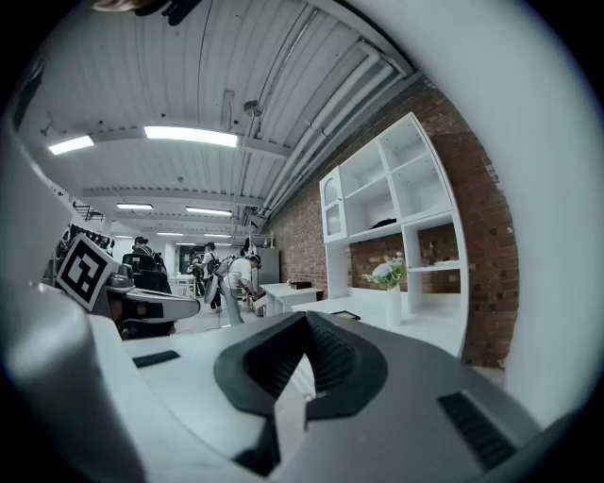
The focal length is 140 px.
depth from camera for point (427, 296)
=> 67.9 cm
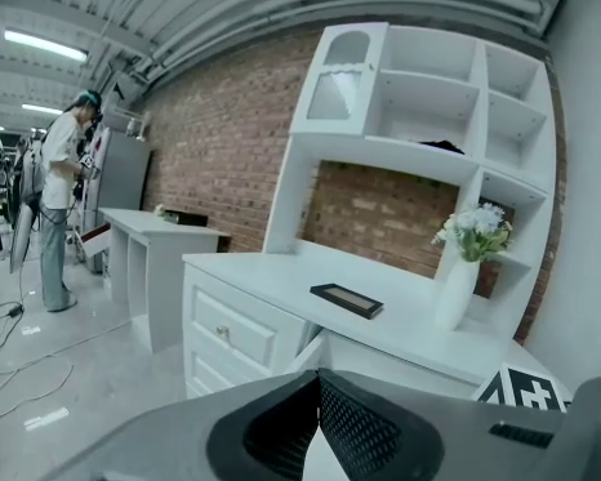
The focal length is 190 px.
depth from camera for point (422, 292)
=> 68.6 cm
